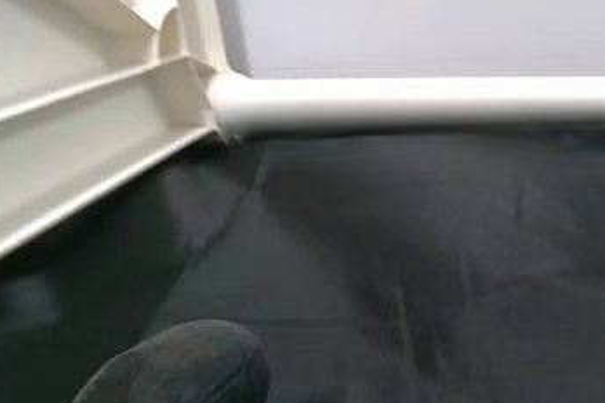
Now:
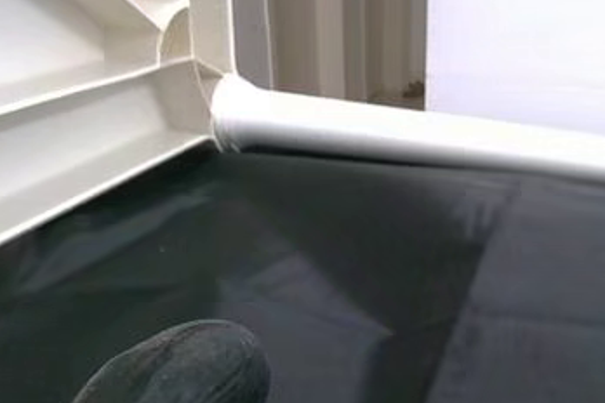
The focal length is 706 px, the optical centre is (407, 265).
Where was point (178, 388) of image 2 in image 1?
on the gripper
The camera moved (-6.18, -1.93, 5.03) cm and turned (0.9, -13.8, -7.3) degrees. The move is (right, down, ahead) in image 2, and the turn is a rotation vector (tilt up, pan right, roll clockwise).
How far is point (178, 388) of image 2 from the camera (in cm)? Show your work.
Same point in image 1: it moves with the camera, so can't triangulate
Estimated depth ≈ 7.6 cm
